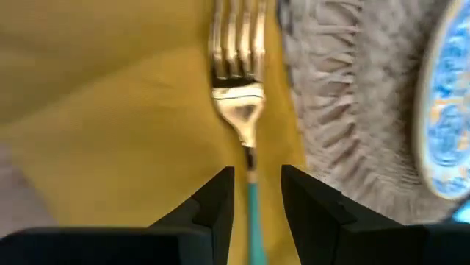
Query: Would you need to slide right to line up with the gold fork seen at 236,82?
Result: No.
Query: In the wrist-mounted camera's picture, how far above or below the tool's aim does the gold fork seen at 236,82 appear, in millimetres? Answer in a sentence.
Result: According to the wrist camera, the gold fork seen at 236,82 sits relative to the claw's center line at 40 mm up.
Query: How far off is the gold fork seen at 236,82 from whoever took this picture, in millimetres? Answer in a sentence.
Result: The picture puts the gold fork seen at 236,82 at a depth of 112 mm.
